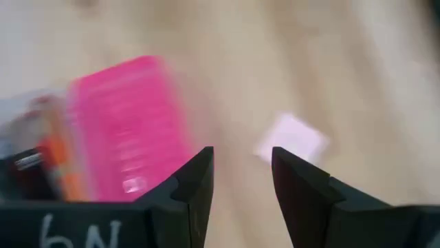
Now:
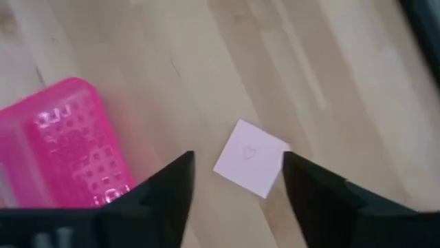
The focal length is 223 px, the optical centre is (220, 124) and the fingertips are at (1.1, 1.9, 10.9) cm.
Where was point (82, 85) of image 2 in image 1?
[154, 64]
